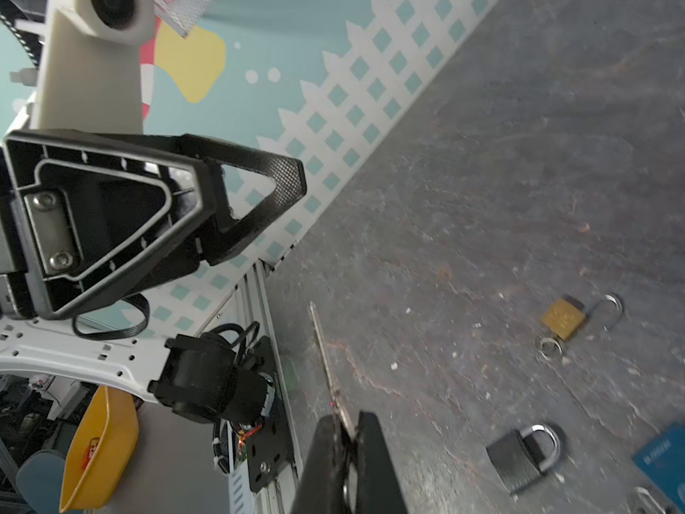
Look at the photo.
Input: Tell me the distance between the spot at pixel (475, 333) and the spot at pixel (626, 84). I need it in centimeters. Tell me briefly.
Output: Between the spot at pixel (475, 333) and the spot at pixel (626, 84), the distance is 27.9 centimetres.
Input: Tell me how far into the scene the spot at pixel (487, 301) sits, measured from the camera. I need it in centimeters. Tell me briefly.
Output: Measured from the camera, the spot at pixel (487, 301) is 35.3 centimetres away.
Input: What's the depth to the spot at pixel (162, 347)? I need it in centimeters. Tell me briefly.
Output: Seen from the camera, the spot at pixel (162, 347) lies at a depth of 43.8 centimetres.
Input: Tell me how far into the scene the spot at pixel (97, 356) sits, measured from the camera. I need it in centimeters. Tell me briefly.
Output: The depth of the spot at pixel (97, 356) is 42.4 centimetres.
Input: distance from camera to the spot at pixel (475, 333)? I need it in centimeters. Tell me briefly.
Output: From the lens, the spot at pixel (475, 333) is about 34.6 centimetres away.
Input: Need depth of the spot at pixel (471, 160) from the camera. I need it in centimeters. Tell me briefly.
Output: In camera coordinates, the spot at pixel (471, 160) has a depth of 45.5 centimetres.
